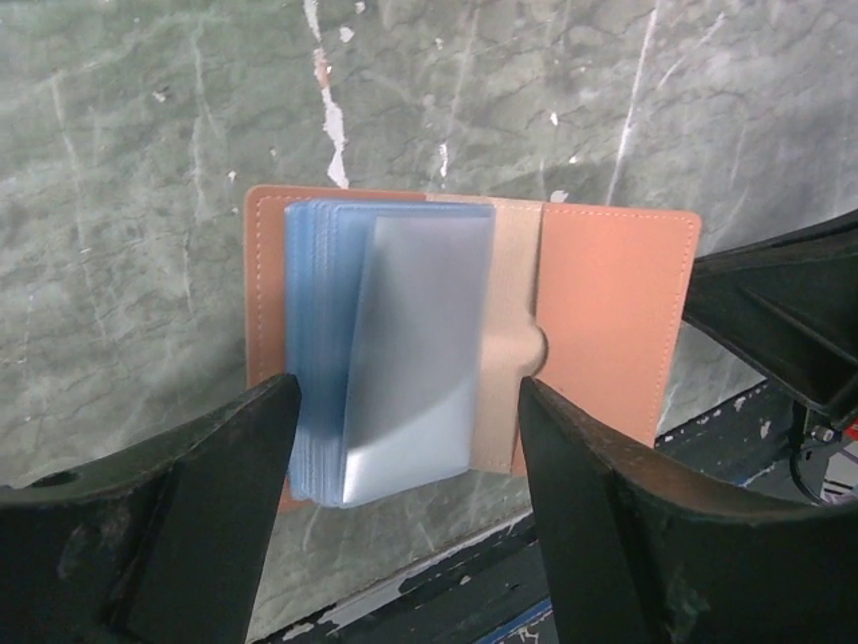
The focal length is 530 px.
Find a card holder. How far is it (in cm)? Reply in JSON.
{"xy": [385, 275], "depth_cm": 14.8}
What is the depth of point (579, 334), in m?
0.188
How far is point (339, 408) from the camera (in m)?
0.159
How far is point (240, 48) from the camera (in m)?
0.138
